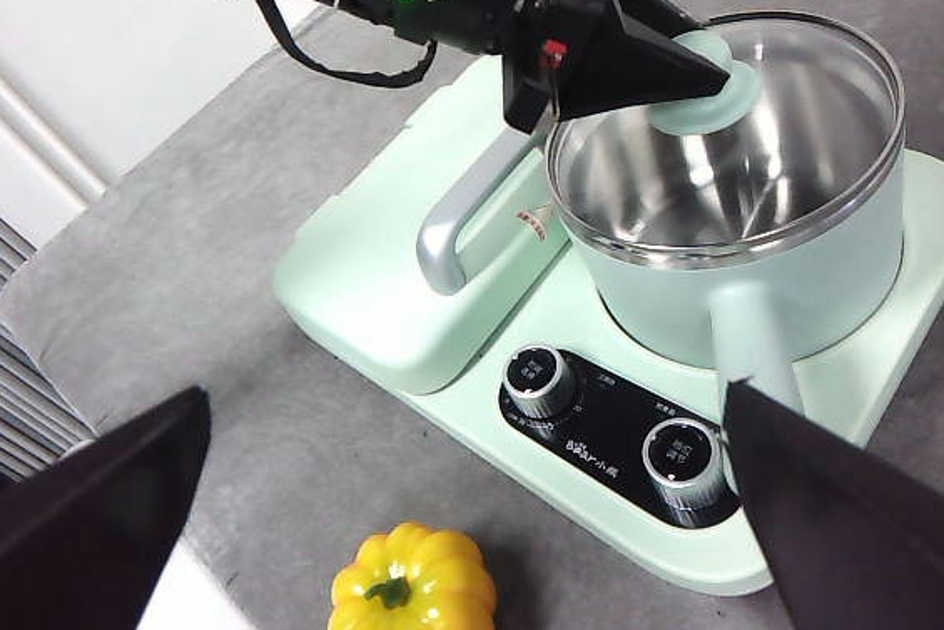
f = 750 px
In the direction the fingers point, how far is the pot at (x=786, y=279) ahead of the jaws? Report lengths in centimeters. 17.9 centimetres
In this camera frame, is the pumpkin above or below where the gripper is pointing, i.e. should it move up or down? down
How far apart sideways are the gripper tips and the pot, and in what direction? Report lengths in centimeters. 13.2 centimetres right
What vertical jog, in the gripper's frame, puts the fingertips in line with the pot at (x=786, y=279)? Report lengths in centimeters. 6.1 centimetres down
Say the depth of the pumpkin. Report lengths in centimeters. 35.7 centimetres
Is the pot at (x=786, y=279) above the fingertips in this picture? yes
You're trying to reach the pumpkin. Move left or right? left
